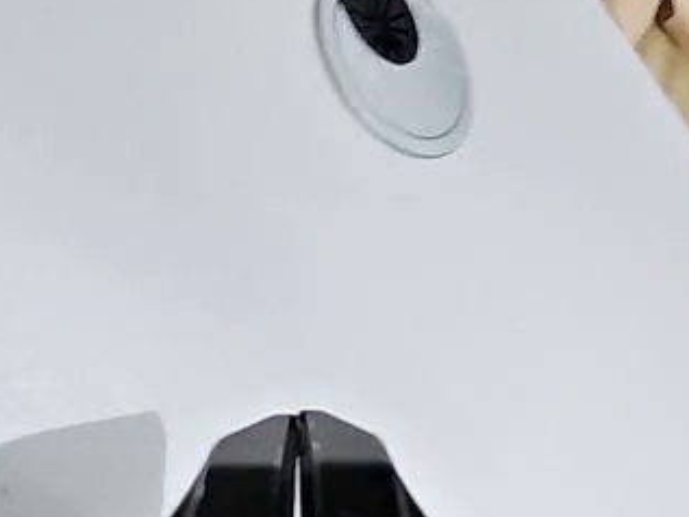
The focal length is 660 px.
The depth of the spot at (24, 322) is 4.5 inches.
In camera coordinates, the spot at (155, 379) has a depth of 5.0 inches.
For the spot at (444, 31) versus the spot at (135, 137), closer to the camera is the spot at (135, 137).
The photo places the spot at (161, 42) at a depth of 6.1 inches.
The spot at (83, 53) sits 5.6 inches from the camera.
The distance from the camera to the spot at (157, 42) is 6.1 inches.
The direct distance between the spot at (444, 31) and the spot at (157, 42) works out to 3.9 inches.
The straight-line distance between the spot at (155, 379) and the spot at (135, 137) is 2.0 inches.
